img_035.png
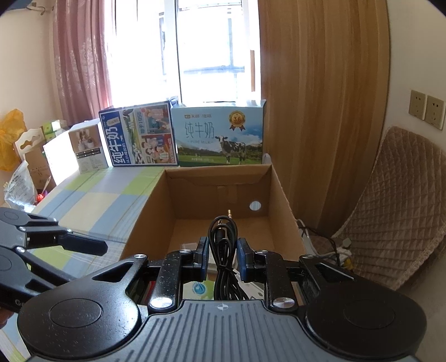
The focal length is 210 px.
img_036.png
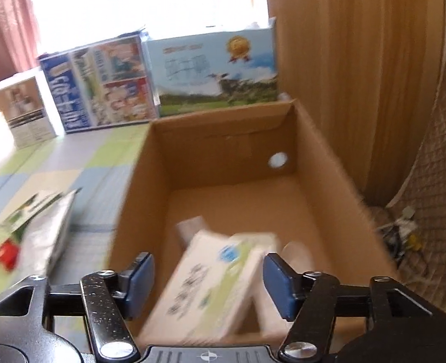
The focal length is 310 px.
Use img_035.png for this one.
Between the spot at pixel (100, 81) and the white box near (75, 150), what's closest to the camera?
The white box near (75, 150)

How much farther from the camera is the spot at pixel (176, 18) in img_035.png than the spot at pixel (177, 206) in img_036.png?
72.7 cm

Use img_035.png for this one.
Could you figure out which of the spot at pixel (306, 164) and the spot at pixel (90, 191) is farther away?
The spot at pixel (306, 164)

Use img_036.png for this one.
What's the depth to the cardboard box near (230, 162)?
47.5 cm

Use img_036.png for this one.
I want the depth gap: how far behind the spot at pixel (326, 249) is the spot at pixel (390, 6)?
24.7 cm

